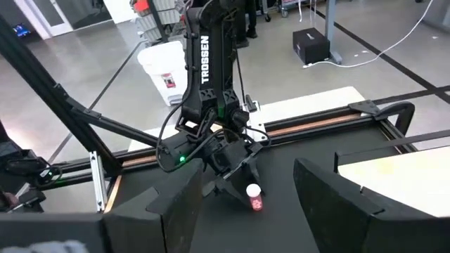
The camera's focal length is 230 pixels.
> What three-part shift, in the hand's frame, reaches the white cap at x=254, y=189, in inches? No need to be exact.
right by 2 / down by 8 / forward by 11
